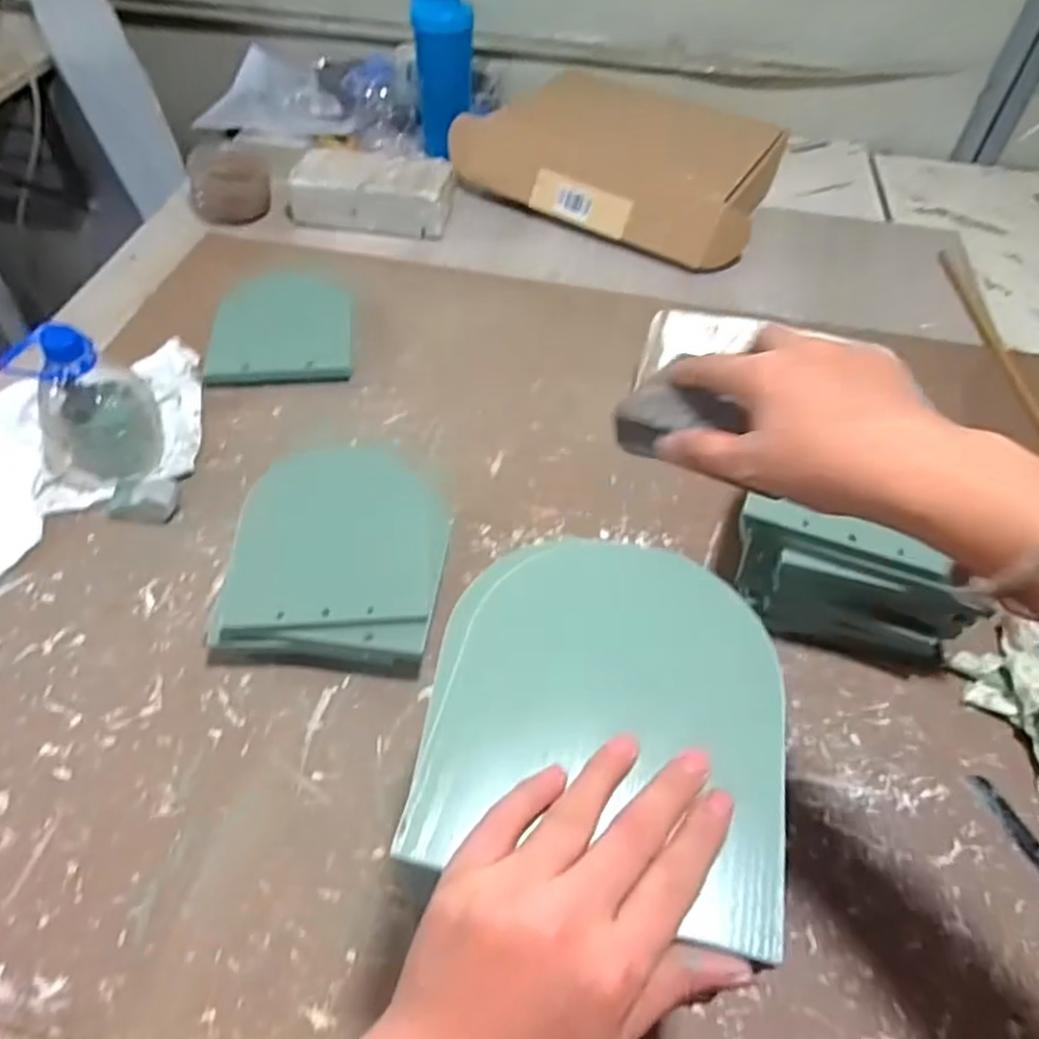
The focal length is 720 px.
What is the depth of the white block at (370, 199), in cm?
97.9
